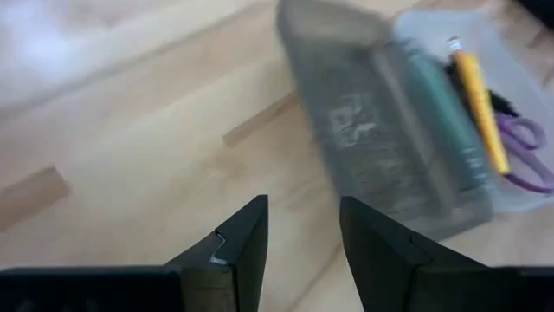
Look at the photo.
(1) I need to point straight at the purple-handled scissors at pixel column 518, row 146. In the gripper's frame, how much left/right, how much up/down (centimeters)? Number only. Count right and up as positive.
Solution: [24.3, -3.3]
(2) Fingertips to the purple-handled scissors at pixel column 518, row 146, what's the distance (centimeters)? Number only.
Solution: 30.8
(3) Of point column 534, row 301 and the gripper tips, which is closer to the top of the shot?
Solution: the gripper tips
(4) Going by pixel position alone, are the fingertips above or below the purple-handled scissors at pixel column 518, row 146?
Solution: below
